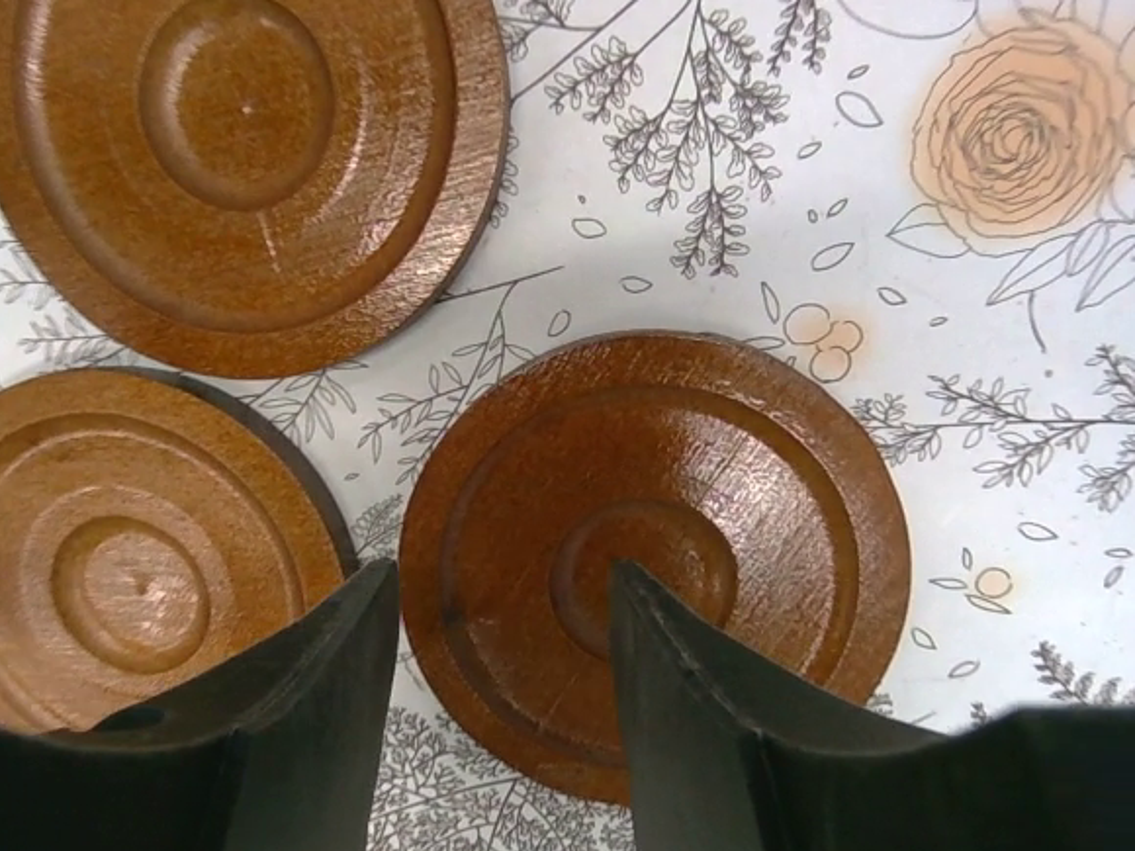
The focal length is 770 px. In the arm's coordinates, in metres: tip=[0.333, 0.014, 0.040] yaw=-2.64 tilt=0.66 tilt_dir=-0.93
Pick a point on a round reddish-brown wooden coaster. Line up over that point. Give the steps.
Round reddish-brown wooden coaster: at (680, 454)
Going straight down, the gripper lands at: (513, 543)
Error right in the image ≈ 0.036 m
Error up in the image ≈ 0.021 m
Image right, in the arm's axes = (cos(yaw), sin(yaw)) = (cos(-2.64), sin(-2.64)) = (-0.877, -0.481)
Image up, in the arm's axes = (-sin(yaw), cos(yaw)) = (0.481, -0.877)
Move = error right * image right + error up * image up = 0.036 * (-0.877, -0.481) + 0.021 * (0.481, -0.877) = (-0.021, -0.036) m
Goal = tip + move = (0.333, 0.014) + (-0.021, -0.036) = (0.312, -0.022) m
Distance to move = sqrt((-0.021)^2 + (-0.036)^2) = 0.042 m
Already lined up (within 0.02 m)? 0.042 >= 0.02, so no
